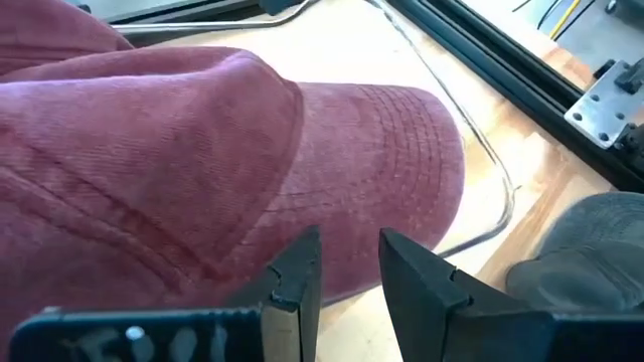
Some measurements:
gripper lateral delta to the grey cap at (585,273) (centimeters; count right as positive): 17
the grey cap at (585,273) approach depth from the fingertips (centimeters): 9
Hand cam up/down from the gripper axis for the grey cap at (585,273): down
